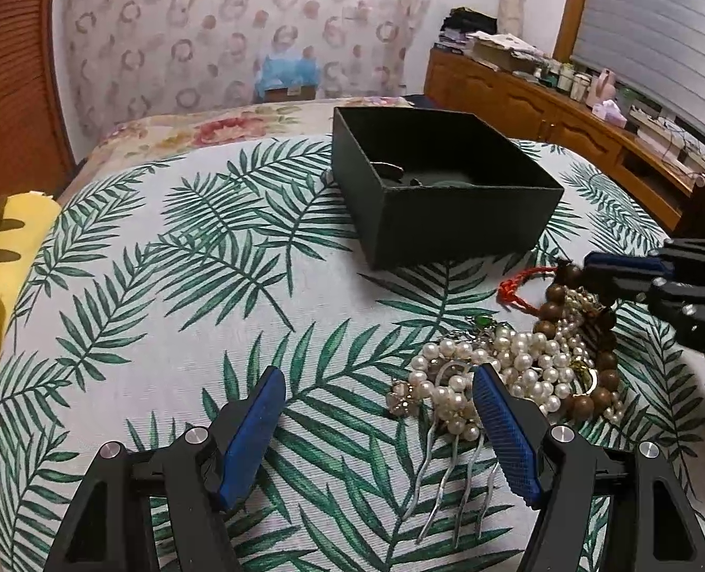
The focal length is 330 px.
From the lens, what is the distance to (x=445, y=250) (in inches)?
7.40

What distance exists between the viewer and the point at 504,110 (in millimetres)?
1395

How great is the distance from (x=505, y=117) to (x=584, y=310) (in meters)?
1.658

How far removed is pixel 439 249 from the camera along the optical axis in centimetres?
18.6

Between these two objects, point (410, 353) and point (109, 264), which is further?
point (109, 264)

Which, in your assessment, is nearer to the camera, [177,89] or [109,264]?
[109,264]

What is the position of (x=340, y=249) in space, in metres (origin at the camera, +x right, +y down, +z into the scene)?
(-0.008, -0.023, 0.200)

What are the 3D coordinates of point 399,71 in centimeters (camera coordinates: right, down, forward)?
(28.7, -144.4, 182.1)

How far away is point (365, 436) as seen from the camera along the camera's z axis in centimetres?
12.6

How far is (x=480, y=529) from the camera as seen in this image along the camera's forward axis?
97mm

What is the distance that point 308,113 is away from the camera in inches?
44.52

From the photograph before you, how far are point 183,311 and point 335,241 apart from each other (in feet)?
0.334

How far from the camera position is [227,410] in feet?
0.293

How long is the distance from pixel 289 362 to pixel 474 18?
2312mm

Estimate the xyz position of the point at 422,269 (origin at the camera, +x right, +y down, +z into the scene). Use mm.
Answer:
(42, -10, 192)

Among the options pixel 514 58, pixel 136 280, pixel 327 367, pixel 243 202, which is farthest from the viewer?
pixel 514 58

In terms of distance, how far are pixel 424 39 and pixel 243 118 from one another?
1.515m

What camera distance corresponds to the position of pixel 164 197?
0.763 feet

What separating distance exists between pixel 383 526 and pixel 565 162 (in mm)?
459

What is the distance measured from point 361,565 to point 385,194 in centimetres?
15.9

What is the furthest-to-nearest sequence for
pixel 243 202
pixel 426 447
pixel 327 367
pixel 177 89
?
pixel 177 89
pixel 243 202
pixel 327 367
pixel 426 447

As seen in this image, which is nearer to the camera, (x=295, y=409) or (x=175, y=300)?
(x=295, y=409)

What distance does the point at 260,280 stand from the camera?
0.179m
